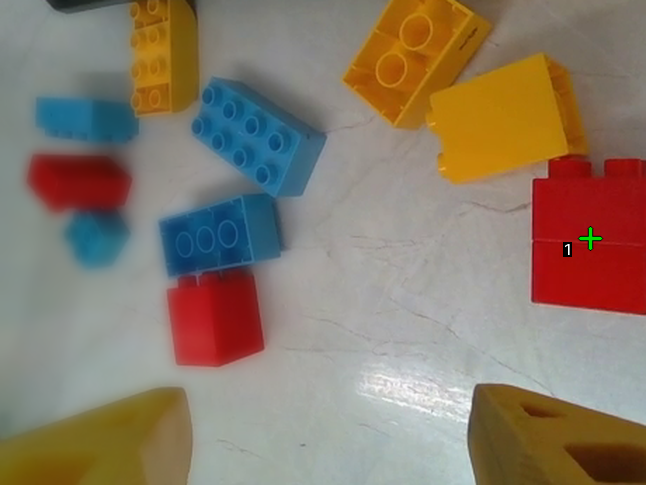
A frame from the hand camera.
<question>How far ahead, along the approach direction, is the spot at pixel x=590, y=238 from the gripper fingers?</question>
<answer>0.071 meters</answer>
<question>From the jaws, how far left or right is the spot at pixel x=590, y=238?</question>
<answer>0.076 meters to the right</answer>
